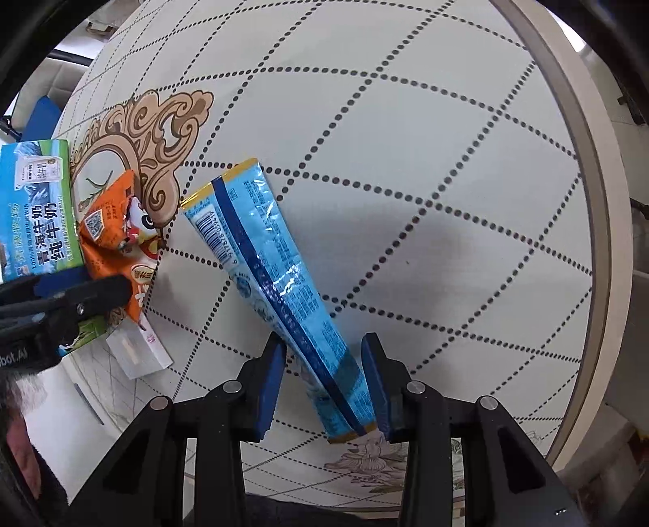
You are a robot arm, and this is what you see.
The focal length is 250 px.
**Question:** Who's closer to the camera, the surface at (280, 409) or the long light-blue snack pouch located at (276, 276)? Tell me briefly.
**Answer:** the long light-blue snack pouch located at (276, 276)

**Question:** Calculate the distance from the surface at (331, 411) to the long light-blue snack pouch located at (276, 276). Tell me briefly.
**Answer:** Around 7.8 cm, point to point.

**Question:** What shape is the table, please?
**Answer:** Round

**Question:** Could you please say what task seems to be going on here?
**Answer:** A gripper seems to be reaching to pick up a packet from the table.

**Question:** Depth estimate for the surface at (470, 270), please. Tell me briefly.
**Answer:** Close to 11.3 cm.

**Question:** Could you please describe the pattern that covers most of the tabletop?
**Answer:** Diamond grid of dotted lines

